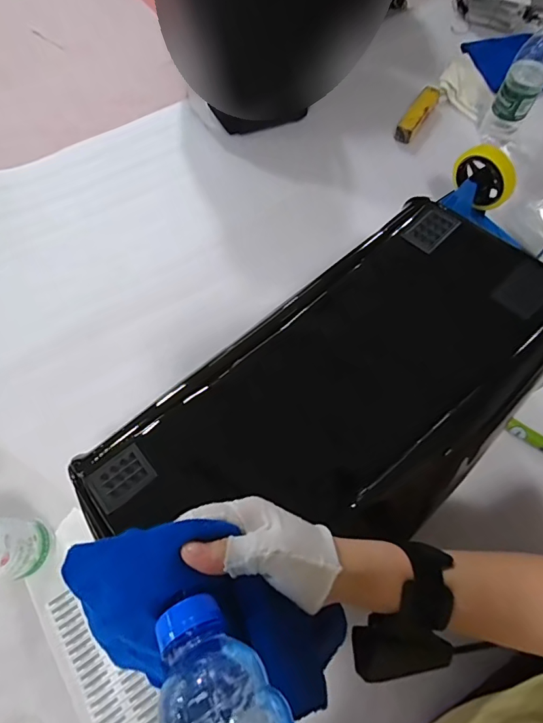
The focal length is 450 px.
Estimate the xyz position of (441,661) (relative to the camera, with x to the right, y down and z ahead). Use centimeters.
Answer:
(12.8, 22.6, 34.7)

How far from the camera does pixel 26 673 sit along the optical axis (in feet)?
1.863

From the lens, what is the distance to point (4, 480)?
63.6 centimetres

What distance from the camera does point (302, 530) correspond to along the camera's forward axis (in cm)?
30.8

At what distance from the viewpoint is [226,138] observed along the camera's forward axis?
831 mm

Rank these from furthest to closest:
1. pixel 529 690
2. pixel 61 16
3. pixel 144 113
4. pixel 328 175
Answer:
pixel 61 16, pixel 144 113, pixel 328 175, pixel 529 690

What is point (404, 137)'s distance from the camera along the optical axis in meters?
0.820

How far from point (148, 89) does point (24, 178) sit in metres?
0.312

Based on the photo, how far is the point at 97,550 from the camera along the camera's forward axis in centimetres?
29.7

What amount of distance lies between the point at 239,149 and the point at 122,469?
65.8 centimetres

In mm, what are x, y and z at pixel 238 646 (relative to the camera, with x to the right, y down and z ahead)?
(-19, 167, 271)

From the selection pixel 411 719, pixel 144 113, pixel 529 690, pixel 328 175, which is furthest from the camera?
pixel 144 113

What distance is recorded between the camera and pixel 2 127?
0.890m

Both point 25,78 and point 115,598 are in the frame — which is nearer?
point 115,598

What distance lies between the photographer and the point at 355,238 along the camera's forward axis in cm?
73.1

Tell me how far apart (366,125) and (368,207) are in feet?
0.629

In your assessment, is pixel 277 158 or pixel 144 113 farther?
pixel 144 113

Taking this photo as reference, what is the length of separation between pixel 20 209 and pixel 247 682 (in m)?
0.846

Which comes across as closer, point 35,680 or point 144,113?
point 35,680

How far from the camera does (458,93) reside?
0.852m

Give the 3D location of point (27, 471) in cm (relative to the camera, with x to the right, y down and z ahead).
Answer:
(-34.5, 15.4, 64.5)

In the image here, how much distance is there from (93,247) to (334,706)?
77.0 centimetres

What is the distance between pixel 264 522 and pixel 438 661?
0.589 feet
